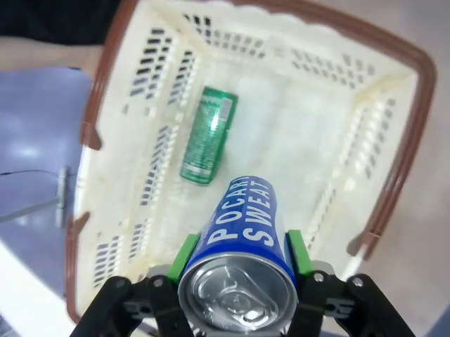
Looking at the picture, what's the actual width of the green can (cm)? Digits only.
4.7
Looking at this picture, how long is the green can (cm)? Digits only.
12.3
Tell me which of the green can and the basket sits nearer to the lens.
basket
